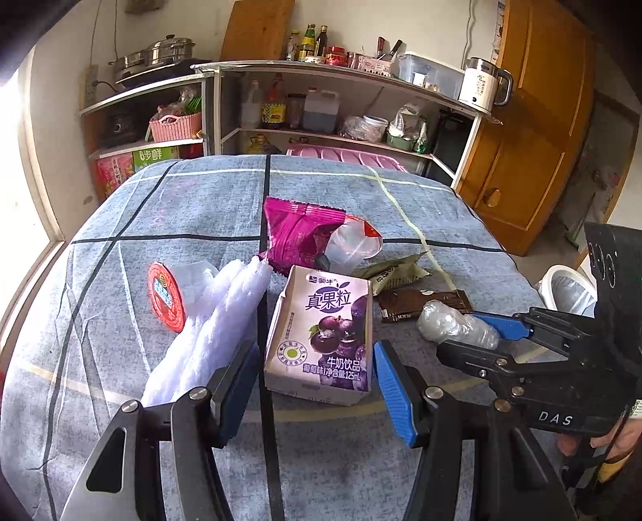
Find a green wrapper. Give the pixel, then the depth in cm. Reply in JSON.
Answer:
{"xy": [397, 275], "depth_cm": 19.1}

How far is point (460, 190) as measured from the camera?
3.433ft

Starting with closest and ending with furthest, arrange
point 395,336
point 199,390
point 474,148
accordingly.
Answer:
point 199,390, point 395,336, point 474,148

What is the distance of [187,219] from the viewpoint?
0.747 ft

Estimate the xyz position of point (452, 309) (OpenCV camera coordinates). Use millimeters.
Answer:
(96, 21, 159)

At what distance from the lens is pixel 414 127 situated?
0.984m

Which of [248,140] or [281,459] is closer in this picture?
[281,459]

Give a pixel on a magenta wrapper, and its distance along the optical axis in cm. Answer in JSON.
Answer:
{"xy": [297, 237], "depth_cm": 16.0}

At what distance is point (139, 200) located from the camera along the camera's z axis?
24.8 centimetres

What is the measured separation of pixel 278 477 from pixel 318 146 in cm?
121.4

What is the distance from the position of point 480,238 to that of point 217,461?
368 millimetres

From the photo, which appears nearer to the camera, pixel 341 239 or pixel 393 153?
pixel 341 239

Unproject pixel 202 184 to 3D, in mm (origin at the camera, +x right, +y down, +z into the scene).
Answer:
(-154, -128, 285)

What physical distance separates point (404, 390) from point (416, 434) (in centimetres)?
1.9

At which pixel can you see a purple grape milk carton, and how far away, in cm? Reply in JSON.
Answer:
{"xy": [321, 337], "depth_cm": 11.9}

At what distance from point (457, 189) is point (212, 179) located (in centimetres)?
118.9

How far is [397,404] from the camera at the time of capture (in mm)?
78

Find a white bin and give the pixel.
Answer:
(566, 289)

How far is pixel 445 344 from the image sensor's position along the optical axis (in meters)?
0.144

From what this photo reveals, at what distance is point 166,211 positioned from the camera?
0.236 metres

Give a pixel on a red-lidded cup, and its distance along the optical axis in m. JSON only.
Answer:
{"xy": [167, 297], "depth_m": 0.130}

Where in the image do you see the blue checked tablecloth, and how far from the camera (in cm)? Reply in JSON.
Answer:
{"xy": [201, 209], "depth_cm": 24.3}

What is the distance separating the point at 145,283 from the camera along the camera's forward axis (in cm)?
16.4
